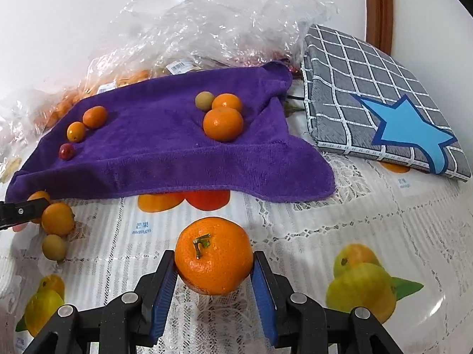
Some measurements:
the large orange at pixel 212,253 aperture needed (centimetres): 4
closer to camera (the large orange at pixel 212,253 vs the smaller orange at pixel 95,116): large orange
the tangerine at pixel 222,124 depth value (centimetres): 20
